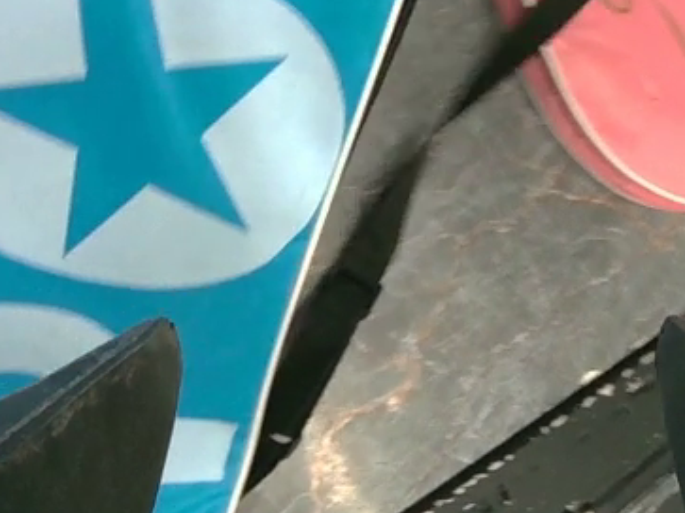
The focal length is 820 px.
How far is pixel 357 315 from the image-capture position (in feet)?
1.179

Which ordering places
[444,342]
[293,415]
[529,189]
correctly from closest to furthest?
[293,415], [444,342], [529,189]

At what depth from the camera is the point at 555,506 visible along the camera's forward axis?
0.384m

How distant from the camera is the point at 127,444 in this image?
127 millimetres

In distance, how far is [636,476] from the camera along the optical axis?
1.322 feet

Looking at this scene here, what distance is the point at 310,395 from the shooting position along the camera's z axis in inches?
13.22

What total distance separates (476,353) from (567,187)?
3.99 inches

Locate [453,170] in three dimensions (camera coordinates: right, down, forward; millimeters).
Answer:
(54, -41, 387)

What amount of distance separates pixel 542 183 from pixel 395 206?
8.4cm

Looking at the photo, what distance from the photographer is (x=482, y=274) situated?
1.265 feet

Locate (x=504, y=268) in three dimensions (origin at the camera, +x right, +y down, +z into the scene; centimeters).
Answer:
(7.9, 0.6, 39.1)

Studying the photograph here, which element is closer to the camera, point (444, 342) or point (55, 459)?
point (55, 459)

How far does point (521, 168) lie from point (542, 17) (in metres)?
0.074

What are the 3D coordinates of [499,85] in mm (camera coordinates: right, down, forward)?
(79, -86, 403)

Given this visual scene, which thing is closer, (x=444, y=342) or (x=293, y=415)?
(x=293, y=415)

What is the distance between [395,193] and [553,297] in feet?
0.322

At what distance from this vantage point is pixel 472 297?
0.382 metres

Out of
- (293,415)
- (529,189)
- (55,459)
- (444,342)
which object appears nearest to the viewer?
(55,459)

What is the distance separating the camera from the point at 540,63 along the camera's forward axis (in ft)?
1.297

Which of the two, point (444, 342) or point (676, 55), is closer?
point (444, 342)

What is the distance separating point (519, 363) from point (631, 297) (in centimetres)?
7.9

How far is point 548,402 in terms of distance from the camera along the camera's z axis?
0.390 m

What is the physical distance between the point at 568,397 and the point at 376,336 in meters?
0.110
